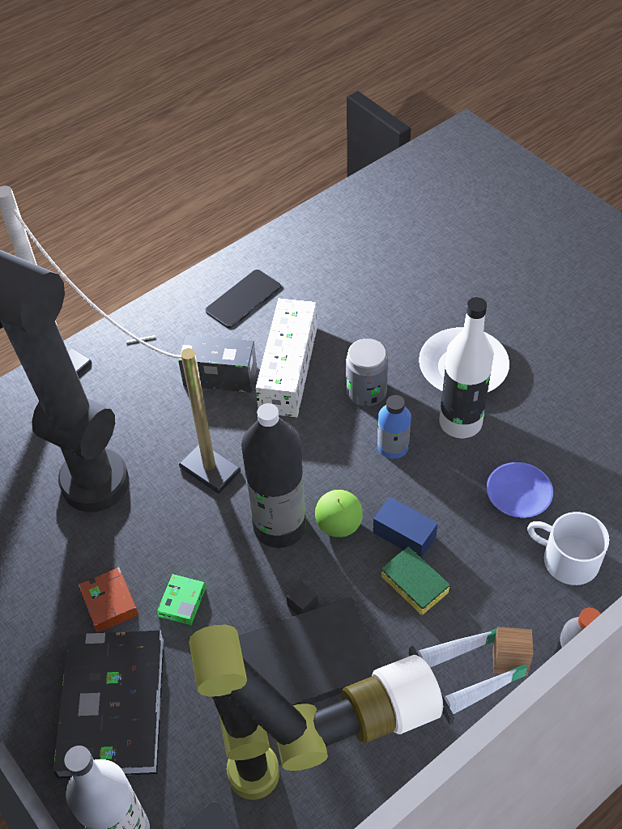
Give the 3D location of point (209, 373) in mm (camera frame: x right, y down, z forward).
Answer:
(-182, -73, 1888)

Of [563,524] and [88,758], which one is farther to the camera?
[563,524]

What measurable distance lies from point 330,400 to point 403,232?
45.5 cm

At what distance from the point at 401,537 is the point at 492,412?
32.7cm

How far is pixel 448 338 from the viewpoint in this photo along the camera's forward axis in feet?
6.438

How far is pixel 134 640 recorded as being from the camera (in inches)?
62.90

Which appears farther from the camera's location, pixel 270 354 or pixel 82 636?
pixel 270 354

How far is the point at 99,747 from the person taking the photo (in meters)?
1.501

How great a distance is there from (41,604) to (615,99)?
8.390ft

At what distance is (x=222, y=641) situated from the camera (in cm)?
116.8

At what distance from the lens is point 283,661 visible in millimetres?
1579

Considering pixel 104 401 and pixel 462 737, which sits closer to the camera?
pixel 462 737

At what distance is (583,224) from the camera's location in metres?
2.152

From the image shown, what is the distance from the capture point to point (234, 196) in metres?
3.149

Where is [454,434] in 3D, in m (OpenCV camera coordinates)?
(0.250, 0.035, 1.837)

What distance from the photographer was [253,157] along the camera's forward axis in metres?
3.253

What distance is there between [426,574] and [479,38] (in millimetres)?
2497
